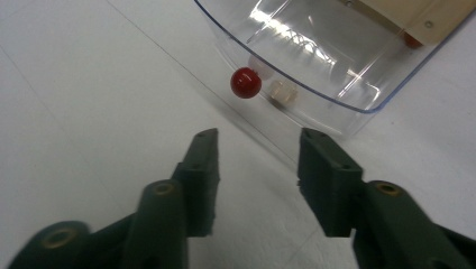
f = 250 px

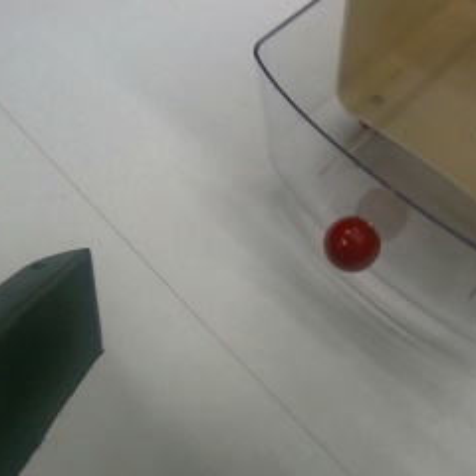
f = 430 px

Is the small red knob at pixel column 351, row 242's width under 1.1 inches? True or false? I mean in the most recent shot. true
